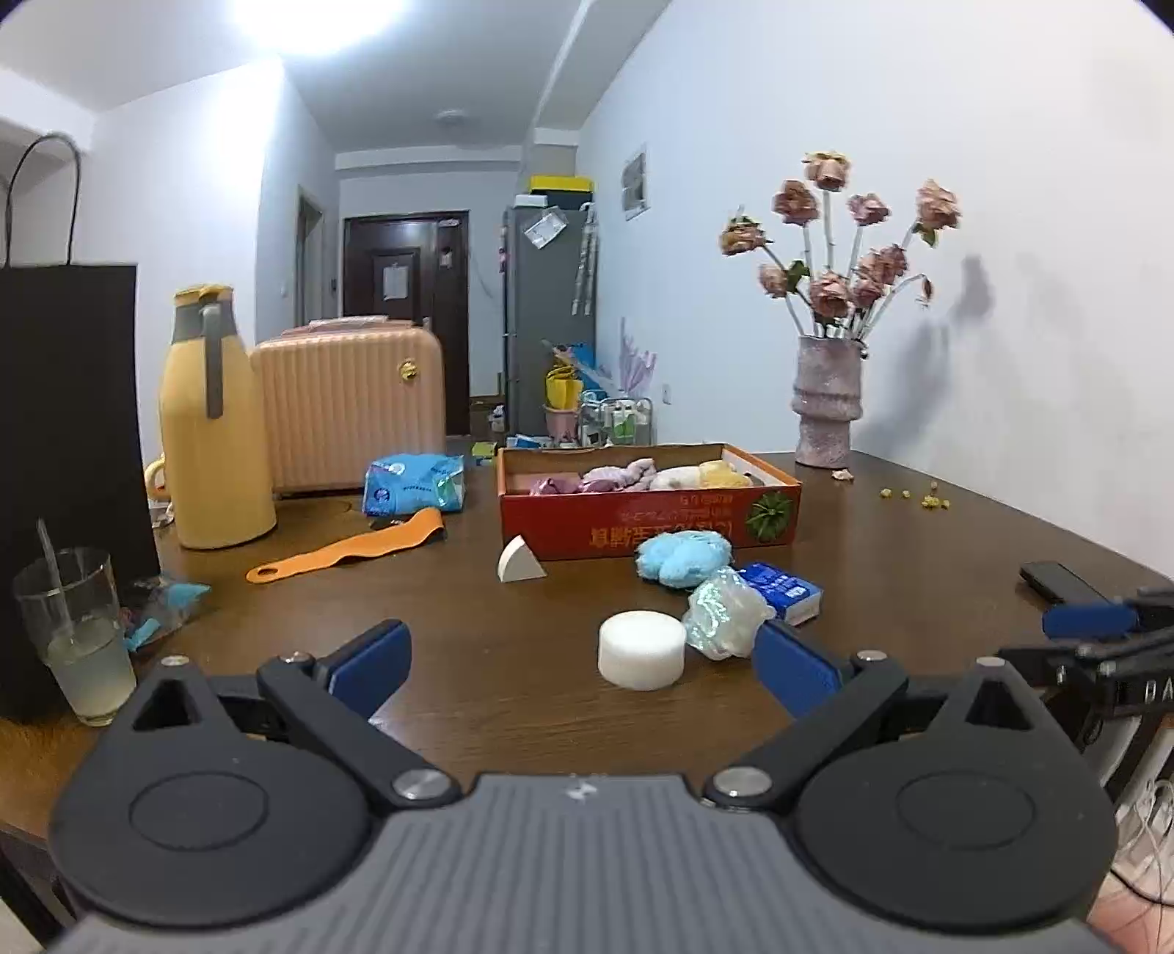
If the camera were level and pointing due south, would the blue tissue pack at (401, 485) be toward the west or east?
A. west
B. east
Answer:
B. east
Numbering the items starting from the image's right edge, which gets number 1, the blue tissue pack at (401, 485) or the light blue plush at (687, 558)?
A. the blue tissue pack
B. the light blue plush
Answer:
B. the light blue plush
